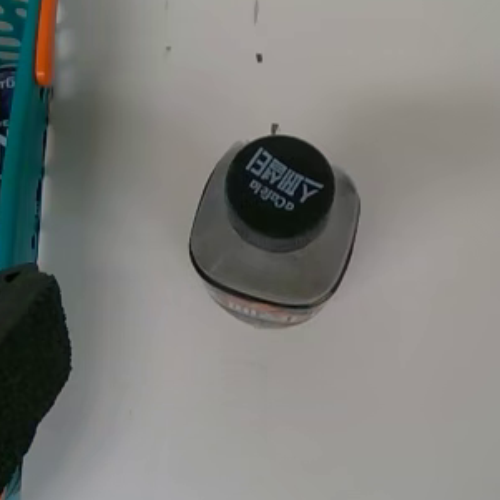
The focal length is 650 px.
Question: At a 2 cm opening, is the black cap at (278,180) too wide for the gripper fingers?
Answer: Yes.

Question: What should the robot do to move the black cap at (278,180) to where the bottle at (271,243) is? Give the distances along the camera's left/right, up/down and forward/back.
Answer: 0.2 cm to the left; 2.1 cm down; 0.0 cm forward.

